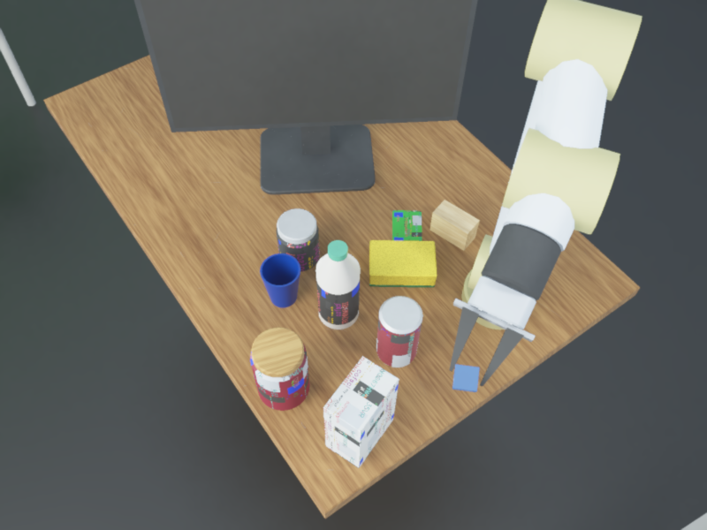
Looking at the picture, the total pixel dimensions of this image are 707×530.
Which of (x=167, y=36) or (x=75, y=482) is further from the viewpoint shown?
(x=75, y=482)

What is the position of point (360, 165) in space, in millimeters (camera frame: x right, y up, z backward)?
(13, 192, -1404)

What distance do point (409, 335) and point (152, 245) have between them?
0.518m

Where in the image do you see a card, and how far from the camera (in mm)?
[406, 225], 1336 mm

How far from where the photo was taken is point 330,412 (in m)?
0.975

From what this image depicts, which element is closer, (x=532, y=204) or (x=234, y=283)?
(x=532, y=204)

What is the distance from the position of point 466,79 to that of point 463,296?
1.562 m

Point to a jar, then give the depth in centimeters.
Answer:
[280, 368], 102.9 centimeters

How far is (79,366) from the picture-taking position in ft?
6.437

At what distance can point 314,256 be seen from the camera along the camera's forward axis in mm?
1255

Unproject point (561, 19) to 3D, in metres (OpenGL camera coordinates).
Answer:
(0.221, 0.260, -0.770)

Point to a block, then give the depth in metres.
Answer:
(466, 378), 0.751 metres

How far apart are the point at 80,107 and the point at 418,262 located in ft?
2.590

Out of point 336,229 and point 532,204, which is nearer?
point 532,204

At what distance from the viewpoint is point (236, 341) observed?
1201mm

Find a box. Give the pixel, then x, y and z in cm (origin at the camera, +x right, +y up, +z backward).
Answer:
[360,412], at (0.9, -19.8, -97.5)

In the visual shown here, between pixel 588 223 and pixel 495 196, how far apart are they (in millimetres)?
620

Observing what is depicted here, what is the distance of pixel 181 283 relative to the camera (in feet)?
4.143

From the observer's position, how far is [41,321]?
203.7 centimetres

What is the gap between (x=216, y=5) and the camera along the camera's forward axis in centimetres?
111.3

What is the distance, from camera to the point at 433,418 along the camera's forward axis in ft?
3.705
